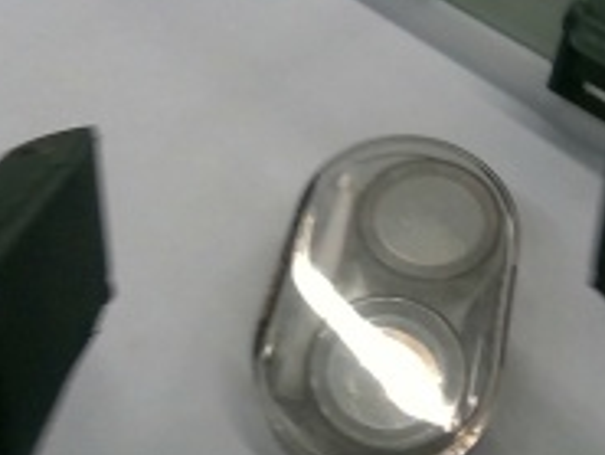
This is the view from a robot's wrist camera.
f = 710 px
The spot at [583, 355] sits 13.0 centimeters from the camera.
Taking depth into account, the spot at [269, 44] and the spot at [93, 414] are 9.9 centimeters apart.
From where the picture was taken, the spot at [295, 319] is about 12.5 centimeters away.
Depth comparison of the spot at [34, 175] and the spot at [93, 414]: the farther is the spot at [93, 414].
